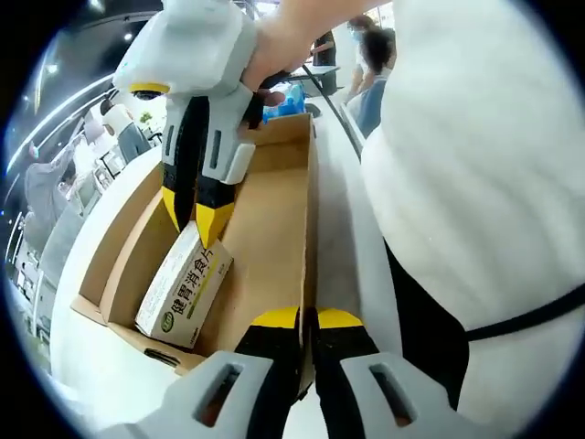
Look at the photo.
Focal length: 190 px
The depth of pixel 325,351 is 6cm.
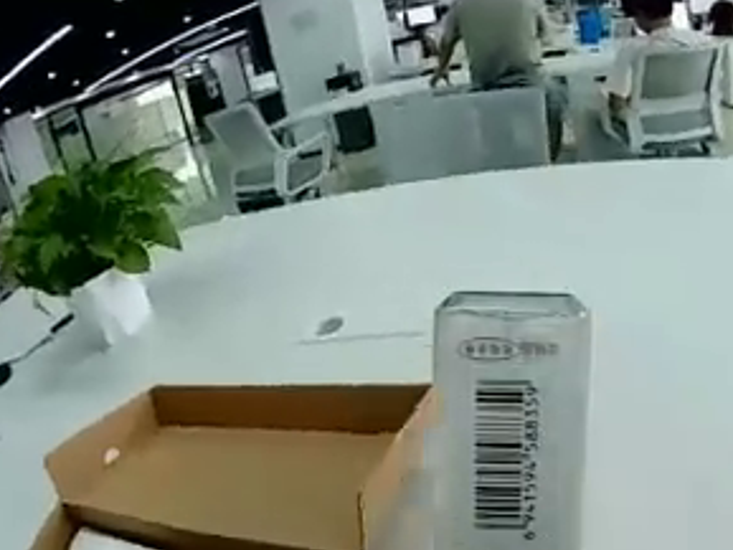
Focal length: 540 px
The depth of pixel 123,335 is 88cm.
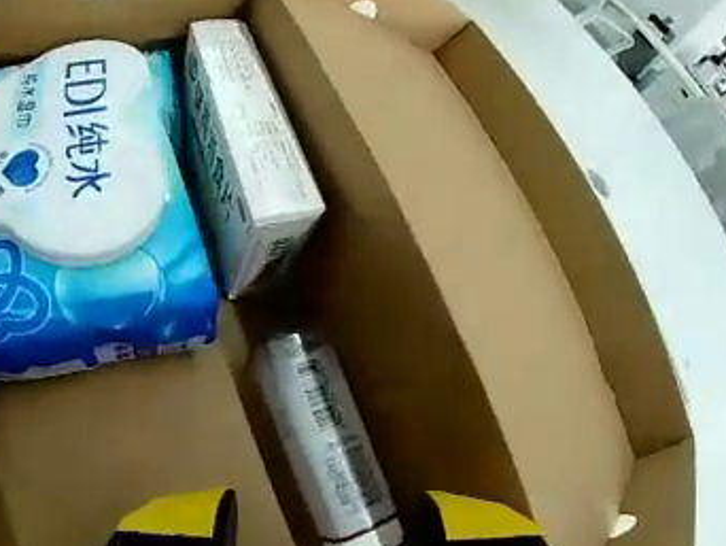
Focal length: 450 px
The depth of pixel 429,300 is 13cm.
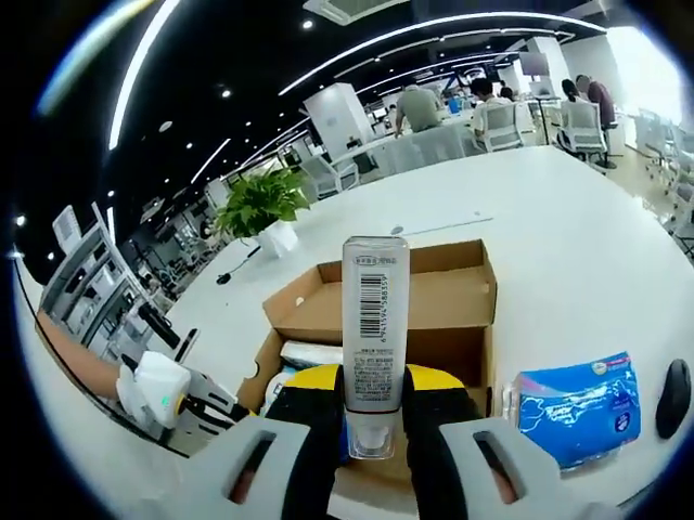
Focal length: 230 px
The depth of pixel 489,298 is 22cm.
